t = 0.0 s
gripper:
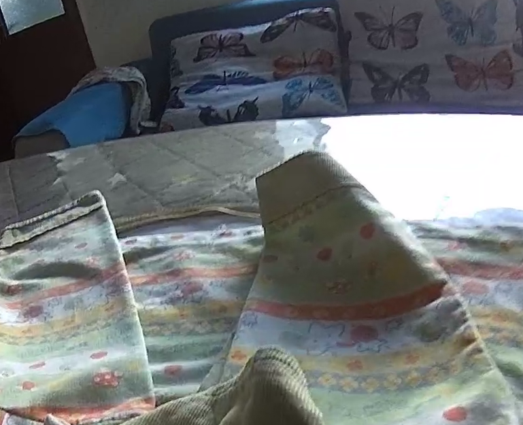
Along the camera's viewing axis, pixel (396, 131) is 46.7 cm out.
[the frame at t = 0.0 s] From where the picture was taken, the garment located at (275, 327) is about 24.9 cm away.
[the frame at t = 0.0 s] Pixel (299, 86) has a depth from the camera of 158.1 cm.
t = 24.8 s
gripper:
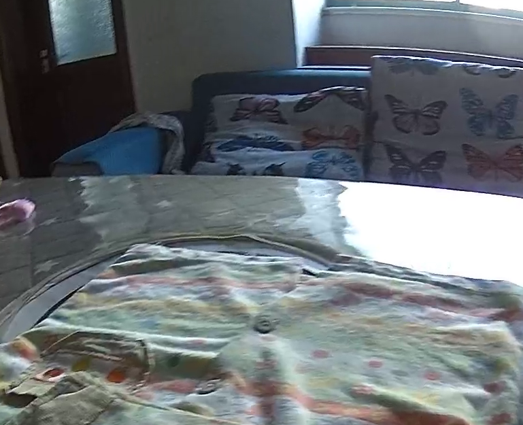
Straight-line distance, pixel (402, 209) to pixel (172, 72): 186.4 cm.
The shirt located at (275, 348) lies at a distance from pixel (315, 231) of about 19.6 cm.
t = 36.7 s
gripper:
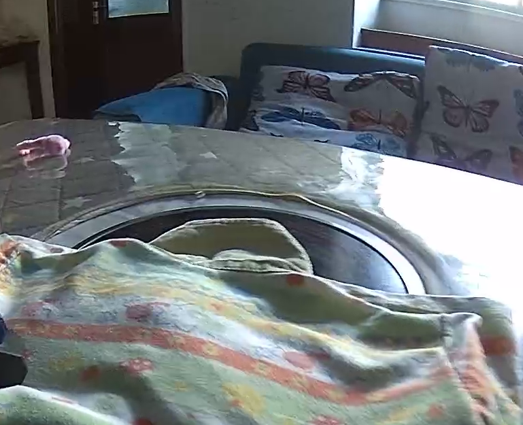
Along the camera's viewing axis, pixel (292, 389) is 18.9 cm out.
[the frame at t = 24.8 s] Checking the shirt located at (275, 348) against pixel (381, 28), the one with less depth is the shirt located at (275, 348).
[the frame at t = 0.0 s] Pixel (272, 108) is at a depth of 153.6 cm.
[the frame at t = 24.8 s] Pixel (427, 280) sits 36.2 cm from the camera.
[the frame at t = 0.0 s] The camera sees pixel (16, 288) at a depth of 33.4 cm.
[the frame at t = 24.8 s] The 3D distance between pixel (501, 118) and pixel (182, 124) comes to 119.8 cm.
